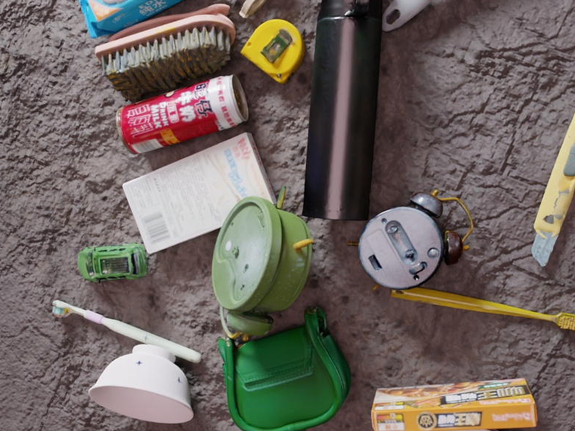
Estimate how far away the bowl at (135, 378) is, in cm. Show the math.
Edges: (89, 390), (189, 390)
True size across the line of sight ~ 11.3 cm
Size in the image = 189 - 89 = 100 px
Focal length ~ 680 px
Distance = focal length * true size / size in the image = 680 * 11.3 / 100 = 76.8 cm
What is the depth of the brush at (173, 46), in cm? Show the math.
Edges: (104, 73), (235, 29)
True size across the line of sight ~ 14.6 cm
Size in the image = sqrt((235 - 104)**2 + (73 - 29)**2) = 138 px
Distance = focal length * true size / size in the image = 680 * 14.6 / 138 = 71.9 cm
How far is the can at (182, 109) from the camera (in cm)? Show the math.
Edges: (120, 134), (245, 95)
True size across the line of sight ~ 14.0 cm
Size in the image = sqrt((245 - 120)**2 + (134 - 95)**2) = 131 px
Distance = focal length * true size / size in the image = 680 * 14.0 / 131 = 72.7 cm
